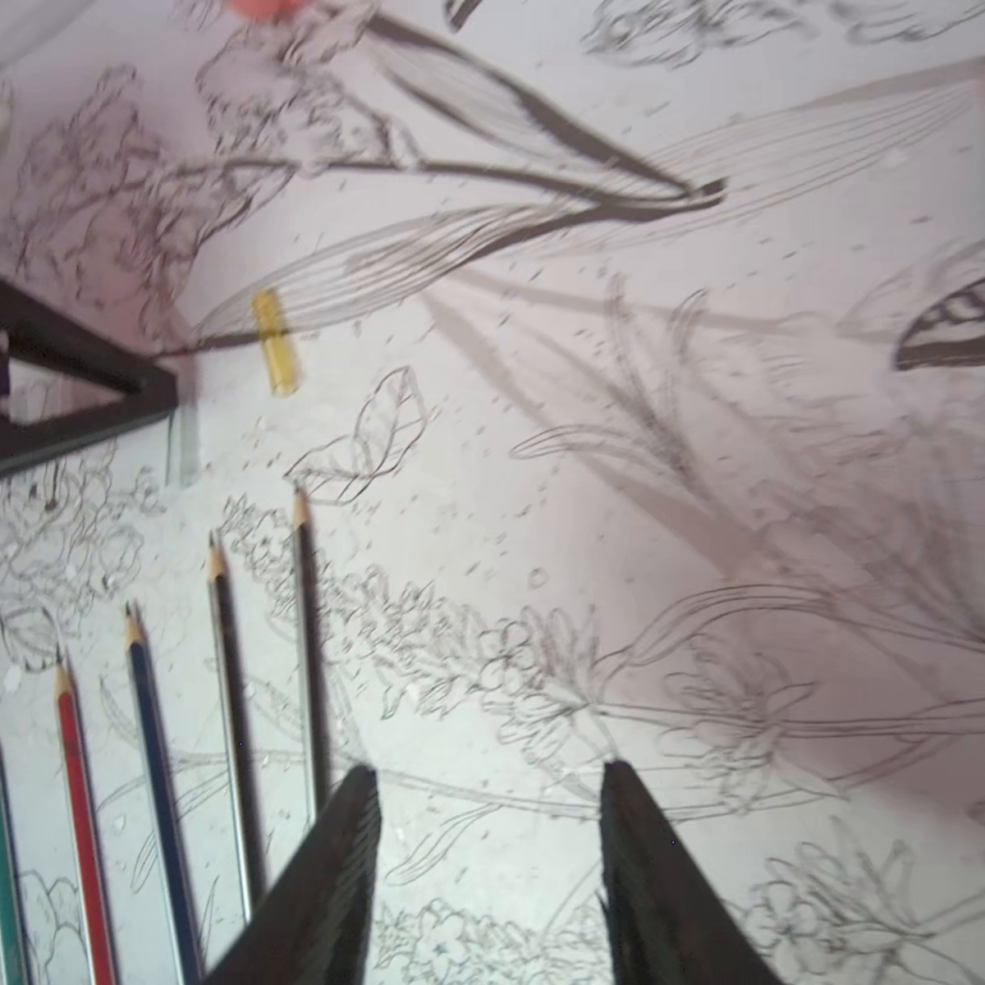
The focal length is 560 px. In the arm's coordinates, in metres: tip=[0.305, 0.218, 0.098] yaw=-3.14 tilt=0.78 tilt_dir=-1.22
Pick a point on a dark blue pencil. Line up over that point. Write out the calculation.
Dark blue pencil: at (180, 904)
Where the gripper would land: (577, 727)
Offset right in the image ≈ -0.149 m
Offset up in the image ≈ -0.064 m
Image right, in the arm's axes = (cos(yaw), sin(yaw)) = (cos(-3.14), sin(-3.14)) = (-1.000, -0.002)
Image up, in the arm's axes = (-sin(yaw), cos(yaw)) = (0.002, -1.000)
Move = offset right × image right + offset up × image up = -0.149 × (-1.000, -0.002) + (-0.064) × (0.002, -1.000) = (0.149, 0.064) m
Goal = tip + move = (0.305, 0.218) + (0.149, 0.064) = (0.454, 0.282) m
Length of the move = √(0.149² + 0.064²) = 0.162 m
Lined up before moving (within 0.02 m)? 0.162 ≥ 0.02, so no
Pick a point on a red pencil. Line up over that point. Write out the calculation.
Red pencil: at (98, 928)
Where the gripper would land: (577, 727)
Offset right in the image ≈ -0.186 m
Offset up in the image ≈ -0.076 m
Image right, in the arm's axes = (cos(yaw), sin(yaw)) = (cos(-3.14), sin(-3.14)) = (-1.000, -0.002)
Image up, in the arm's axes = (-sin(yaw), cos(yaw)) = (0.002, -1.000)
Move = offset right × image right + offset up × image up = -0.186 × (-1.000, -0.002) + (-0.076) × (0.002, -1.000) = (0.186, 0.076) m
Goal = tip + move = (0.305, 0.218) + (0.186, 0.076) = (0.491, 0.294) m
Length of the move = √(0.186² + 0.076²) = 0.201 m
Lined up before moving (within 0.02 m)? 0.201 ≥ 0.02, so no
